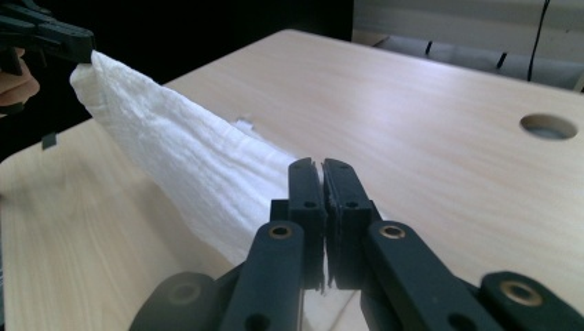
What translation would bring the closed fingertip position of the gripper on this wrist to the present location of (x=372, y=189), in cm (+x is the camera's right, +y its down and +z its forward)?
(7.2, 1.8, 18.6)

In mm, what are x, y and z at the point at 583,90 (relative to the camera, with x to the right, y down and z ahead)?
(1119, -287, 1144)

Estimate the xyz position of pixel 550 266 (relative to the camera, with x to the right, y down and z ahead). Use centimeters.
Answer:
(18.9, 7.4, 21.7)

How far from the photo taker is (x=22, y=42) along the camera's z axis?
0.782 ft

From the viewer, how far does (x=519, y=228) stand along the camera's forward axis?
243mm

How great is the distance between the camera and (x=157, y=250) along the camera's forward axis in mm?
286

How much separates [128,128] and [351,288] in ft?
0.694

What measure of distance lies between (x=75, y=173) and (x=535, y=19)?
1.518 metres

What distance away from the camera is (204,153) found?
0.185m

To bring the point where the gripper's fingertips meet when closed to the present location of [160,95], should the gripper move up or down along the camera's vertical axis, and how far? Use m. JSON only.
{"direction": "up", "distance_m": 0.055}

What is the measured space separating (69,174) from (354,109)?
40.2 centimetres

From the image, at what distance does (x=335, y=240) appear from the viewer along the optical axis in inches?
3.16

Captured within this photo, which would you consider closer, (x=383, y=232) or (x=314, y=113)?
(x=383, y=232)

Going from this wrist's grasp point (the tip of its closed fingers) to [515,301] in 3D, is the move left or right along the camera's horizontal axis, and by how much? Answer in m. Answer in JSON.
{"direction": "right", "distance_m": 0.030}

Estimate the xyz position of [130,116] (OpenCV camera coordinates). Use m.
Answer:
(-0.119, -0.036, 0.220)

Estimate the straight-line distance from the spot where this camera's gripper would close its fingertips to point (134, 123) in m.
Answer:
0.168

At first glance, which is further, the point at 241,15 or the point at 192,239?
the point at 241,15

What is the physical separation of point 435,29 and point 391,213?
1.451 m

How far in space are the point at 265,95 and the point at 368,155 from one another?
0.214 meters

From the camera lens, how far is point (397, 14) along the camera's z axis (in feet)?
4.928

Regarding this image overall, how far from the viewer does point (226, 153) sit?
0.588 feet

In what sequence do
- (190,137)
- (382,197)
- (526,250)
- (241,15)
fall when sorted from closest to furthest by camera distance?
(190,137), (526,250), (382,197), (241,15)

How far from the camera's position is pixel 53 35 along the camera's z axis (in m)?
0.239

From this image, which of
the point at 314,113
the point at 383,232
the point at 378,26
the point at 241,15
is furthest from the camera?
the point at 378,26

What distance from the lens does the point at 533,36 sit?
45.46 inches

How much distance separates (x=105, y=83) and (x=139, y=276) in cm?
16.8
